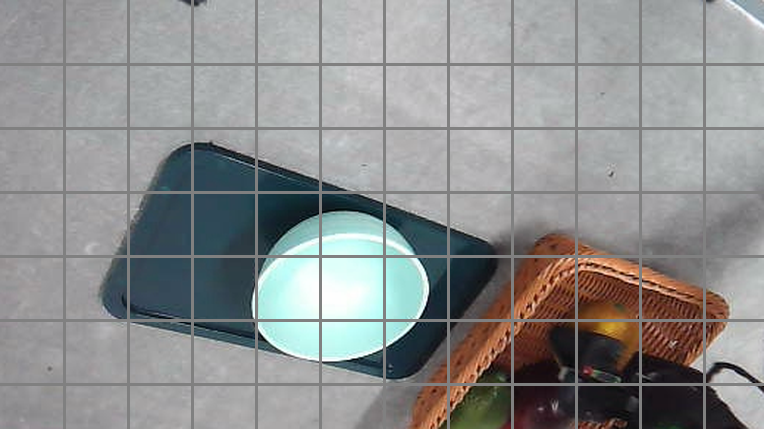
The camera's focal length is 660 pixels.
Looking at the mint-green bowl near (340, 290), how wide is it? approximately 12.0 centimetres
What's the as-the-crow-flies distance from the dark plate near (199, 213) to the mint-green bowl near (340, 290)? approximately 12.0 centimetres
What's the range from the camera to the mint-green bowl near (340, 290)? approximately 50.7 centimetres
